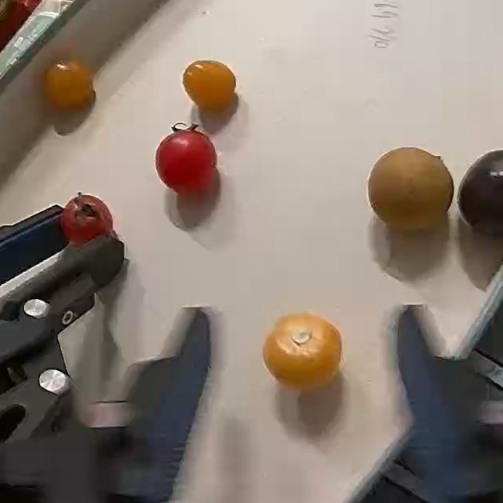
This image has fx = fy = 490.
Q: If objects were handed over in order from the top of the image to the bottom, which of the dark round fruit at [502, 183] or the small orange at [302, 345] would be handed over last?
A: The small orange
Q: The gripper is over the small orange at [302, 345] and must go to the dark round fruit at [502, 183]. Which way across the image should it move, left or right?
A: Right
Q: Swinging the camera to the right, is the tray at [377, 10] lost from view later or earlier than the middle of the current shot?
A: Later
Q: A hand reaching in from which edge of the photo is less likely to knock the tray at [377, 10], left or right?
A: Left
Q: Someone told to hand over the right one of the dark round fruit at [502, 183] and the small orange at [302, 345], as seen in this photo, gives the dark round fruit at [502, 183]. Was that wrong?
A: No
